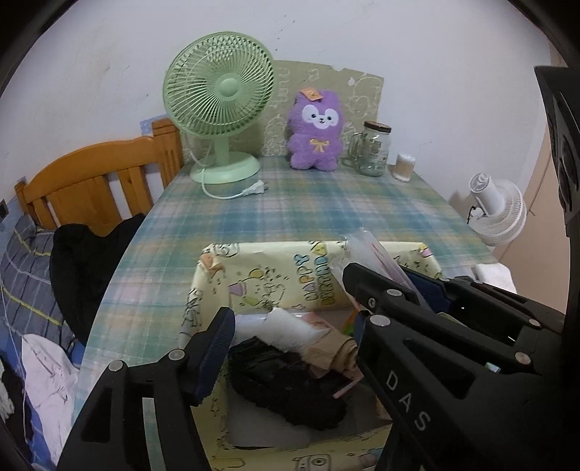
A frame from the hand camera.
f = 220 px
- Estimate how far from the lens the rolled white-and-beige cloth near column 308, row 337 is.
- about 16 cm
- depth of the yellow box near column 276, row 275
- about 18 cm
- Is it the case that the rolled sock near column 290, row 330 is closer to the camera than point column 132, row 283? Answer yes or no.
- yes
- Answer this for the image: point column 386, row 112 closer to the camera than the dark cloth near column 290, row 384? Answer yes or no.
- no
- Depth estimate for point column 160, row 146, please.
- about 48 cm
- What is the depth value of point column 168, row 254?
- about 29 cm
